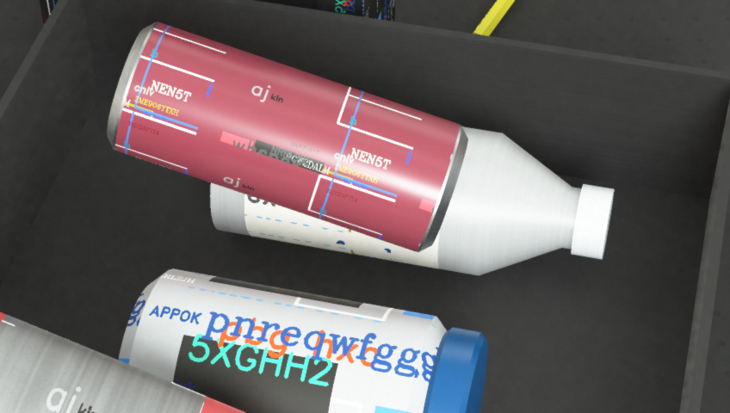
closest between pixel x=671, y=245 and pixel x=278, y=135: pixel x=278, y=135
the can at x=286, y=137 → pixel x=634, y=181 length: 20.0 centimetres
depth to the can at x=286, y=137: 65.4 centimetres
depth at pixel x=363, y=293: 74.1 centimetres
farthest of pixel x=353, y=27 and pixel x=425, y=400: pixel x=353, y=27
